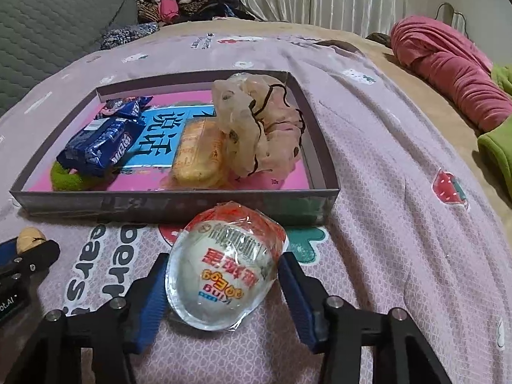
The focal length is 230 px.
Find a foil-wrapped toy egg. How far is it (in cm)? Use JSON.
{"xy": [226, 273], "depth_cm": 9.4}
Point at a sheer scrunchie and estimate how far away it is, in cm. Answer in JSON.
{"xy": [256, 127], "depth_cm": 13.5}
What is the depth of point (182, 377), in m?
0.089
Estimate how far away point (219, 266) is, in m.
0.095
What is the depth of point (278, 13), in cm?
176.8
